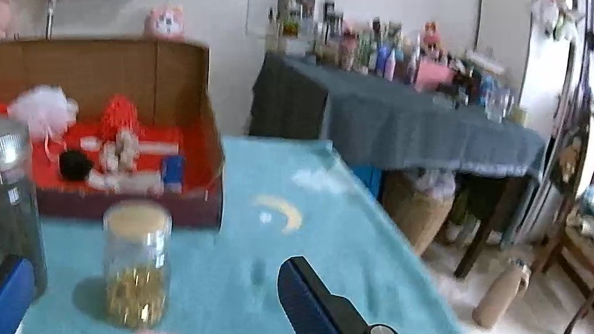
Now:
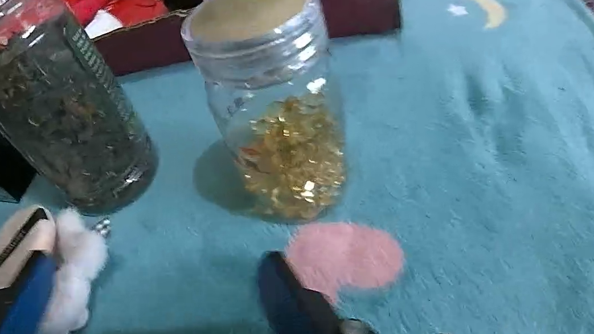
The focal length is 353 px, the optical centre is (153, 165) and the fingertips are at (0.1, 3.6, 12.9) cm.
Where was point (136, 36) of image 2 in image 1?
[46, 196]
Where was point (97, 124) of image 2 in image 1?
[29, 255]
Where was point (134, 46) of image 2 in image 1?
[41, 201]
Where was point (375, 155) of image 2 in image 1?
[185, 299]
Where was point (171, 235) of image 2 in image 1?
[58, 328]
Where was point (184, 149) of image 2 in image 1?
[66, 278]
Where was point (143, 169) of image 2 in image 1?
[40, 287]
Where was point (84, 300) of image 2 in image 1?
out of view
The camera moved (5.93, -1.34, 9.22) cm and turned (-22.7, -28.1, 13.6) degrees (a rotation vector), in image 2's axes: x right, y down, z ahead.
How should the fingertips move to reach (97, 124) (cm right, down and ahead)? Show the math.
Match in image 1: (29, 255)
Lens distortion: too large to triangulate
Depth by eye ≈ 14.5 cm
Right of the camera = (x − centre x) × depth ÷ focal length = (97 − 153) × 14.5 ÷ 353 = -2.3 cm
Down from the camera = (y − centre y) × depth ÷ focal length = (124 − 165) × 14.5 ÷ 353 = -1.7 cm
From the fingertips = (right, down, depth) − fingertips = (-2.3, -1.7, 14.5) − (0.1, 3.6, 12.9) = (-2.4, -5.3, 1.6) cm
Would the fingertips close on that exact spot? no
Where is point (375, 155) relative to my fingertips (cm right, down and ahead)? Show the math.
Match in image 1: (185, 299)
Lens distortion: too large to triangulate
Depth by eye ≈ 12.5 cm
Right of the camera ≈ 9.1 cm
Down from the camera ≈ -0.4 cm
From the fingertips = (right, down, depth) − fingertips = (9.1, -0.4, 12.5) − (0.1, 3.6, 12.9) = (9.0, -4.0, -0.4) cm
Would the fingertips close on that exact spot? no
